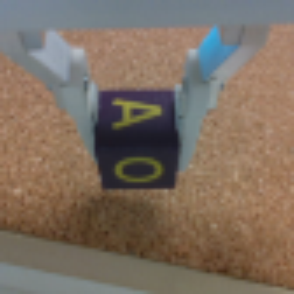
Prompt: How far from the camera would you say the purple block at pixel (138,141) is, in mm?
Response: 162 millimeters.

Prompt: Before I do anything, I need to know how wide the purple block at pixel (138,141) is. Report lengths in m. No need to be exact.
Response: 0.04 meters.

